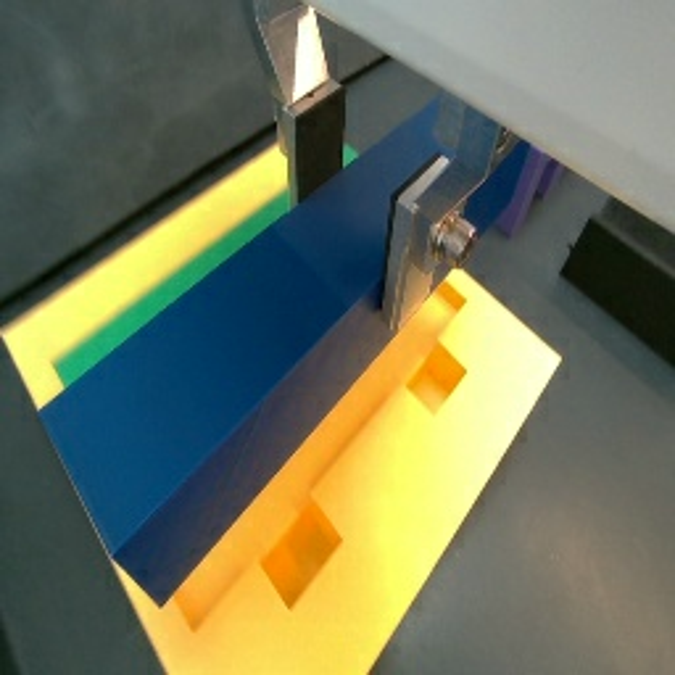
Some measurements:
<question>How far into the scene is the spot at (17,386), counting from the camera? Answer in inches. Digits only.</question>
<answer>11</answer>
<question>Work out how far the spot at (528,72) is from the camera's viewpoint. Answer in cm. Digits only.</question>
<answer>5</answer>
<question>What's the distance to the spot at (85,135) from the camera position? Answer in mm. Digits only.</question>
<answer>324</answer>
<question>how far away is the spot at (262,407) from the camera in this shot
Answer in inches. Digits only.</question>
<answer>4</answer>
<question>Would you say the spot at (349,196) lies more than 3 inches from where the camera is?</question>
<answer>Yep.</answer>
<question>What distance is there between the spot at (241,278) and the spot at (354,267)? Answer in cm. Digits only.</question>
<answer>3</answer>
